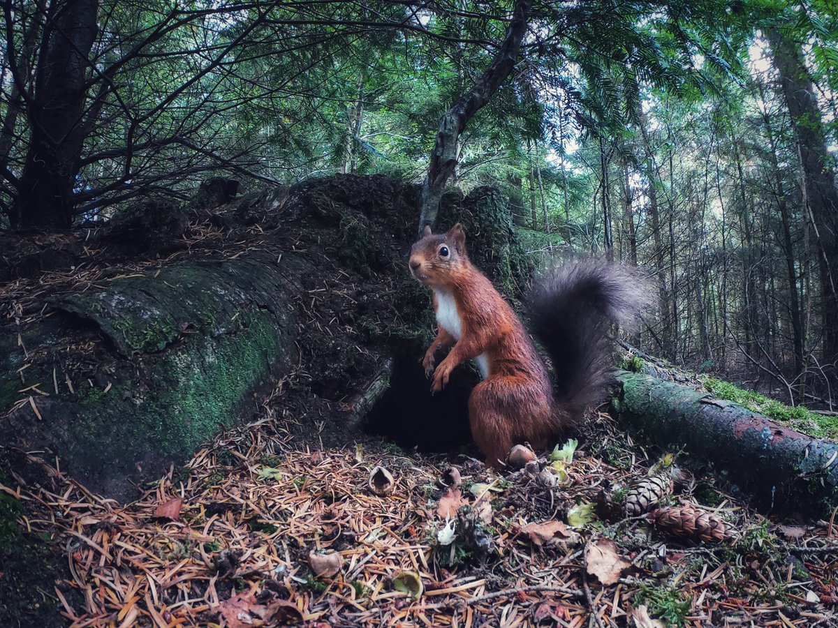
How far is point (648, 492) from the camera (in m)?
0.444
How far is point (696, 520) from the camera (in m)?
0.416
